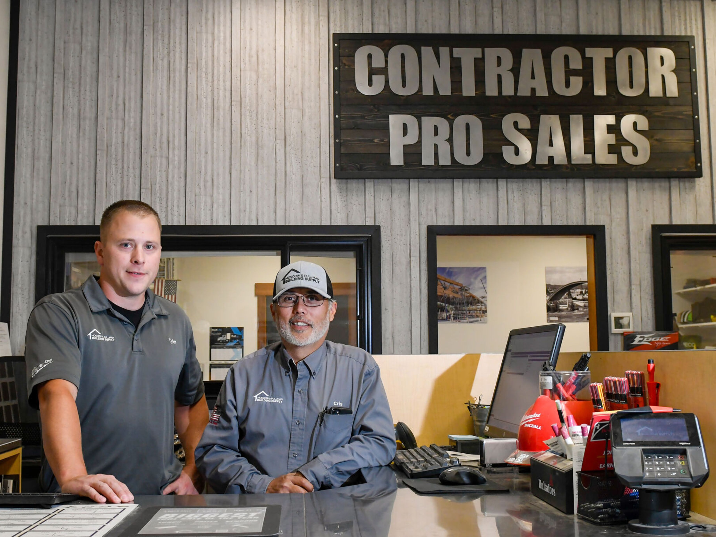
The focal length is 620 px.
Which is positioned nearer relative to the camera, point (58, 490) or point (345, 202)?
point (58, 490)

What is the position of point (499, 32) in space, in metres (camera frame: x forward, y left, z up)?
(3.98, -0.92, 1.53)

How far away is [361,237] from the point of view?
12.6 ft

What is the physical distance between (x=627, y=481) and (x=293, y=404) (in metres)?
1.00

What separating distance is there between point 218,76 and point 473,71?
5.29ft

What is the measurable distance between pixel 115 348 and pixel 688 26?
414cm

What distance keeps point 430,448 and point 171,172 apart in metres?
2.59

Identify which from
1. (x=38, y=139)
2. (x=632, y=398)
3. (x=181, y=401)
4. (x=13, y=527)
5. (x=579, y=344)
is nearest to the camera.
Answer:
(x=13, y=527)

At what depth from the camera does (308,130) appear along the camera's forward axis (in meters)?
3.86

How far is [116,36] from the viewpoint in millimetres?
3847

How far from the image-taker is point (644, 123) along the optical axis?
3.96 m

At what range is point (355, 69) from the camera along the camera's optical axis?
387 centimetres

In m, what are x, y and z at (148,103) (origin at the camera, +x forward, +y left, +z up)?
(3.82, 1.30, 1.03)

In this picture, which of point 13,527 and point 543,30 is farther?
point 543,30

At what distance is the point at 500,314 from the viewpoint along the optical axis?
261 inches

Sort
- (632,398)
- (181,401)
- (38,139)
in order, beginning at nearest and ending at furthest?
(632,398) → (181,401) → (38,139)

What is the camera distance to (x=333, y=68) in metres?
3.89

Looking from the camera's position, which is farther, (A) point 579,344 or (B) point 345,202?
(A) point 579,344

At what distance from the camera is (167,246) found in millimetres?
3837

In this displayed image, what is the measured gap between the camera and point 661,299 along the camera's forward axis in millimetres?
3872

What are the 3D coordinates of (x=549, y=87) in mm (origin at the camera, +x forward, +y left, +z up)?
(3933, -1220, 1156)

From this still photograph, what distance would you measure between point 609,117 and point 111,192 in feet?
10.4

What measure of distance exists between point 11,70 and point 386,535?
3833 mm
